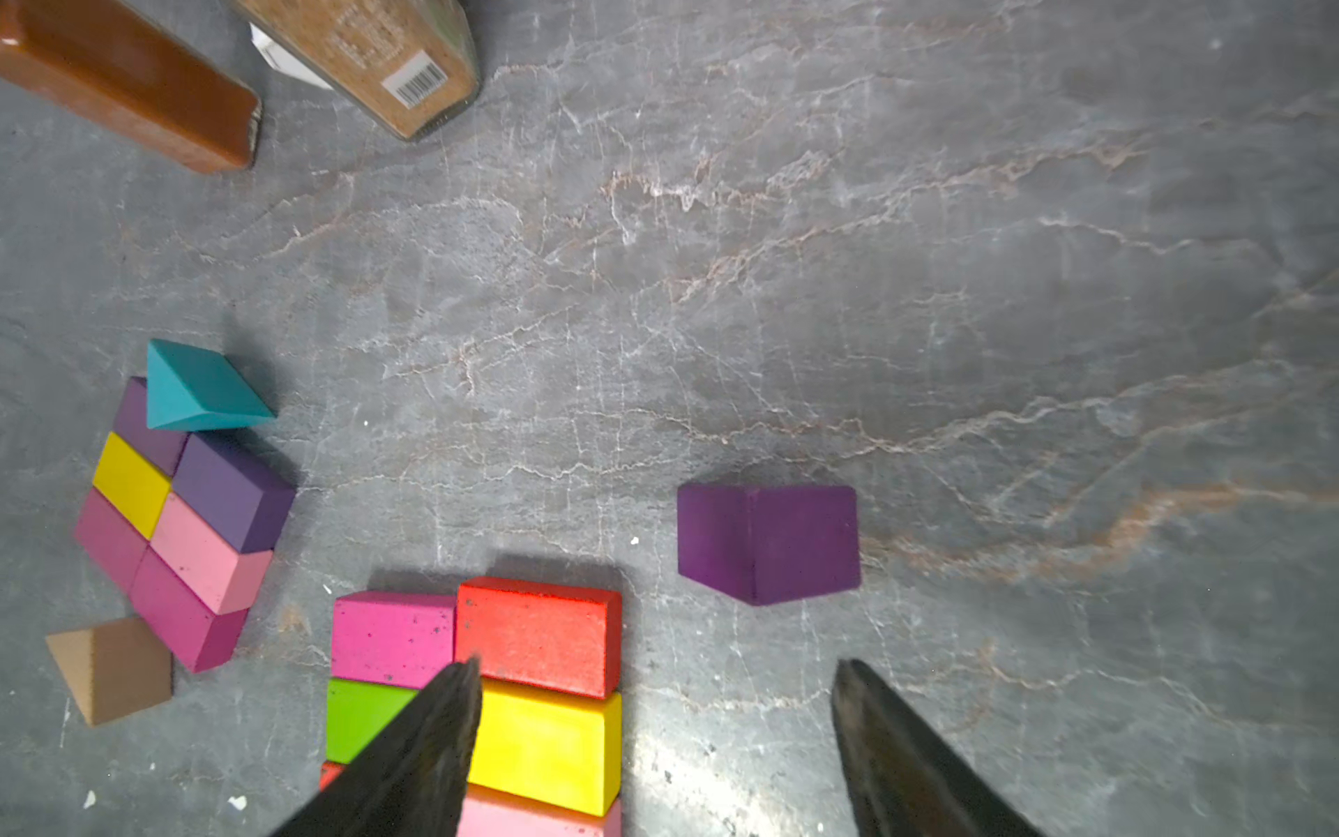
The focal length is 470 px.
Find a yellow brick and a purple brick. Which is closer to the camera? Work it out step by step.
Yellow brick: pixel (551, 736), depth ~ 15.8 cm
Purple brick: pixel (769, 545), depth ~ 12.9 cm
Compare the depths: 12.9 < 15.8
Closer to the camera: purple brick
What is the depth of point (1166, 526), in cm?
12.3
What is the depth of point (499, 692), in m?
0.166
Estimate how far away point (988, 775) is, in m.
0.130
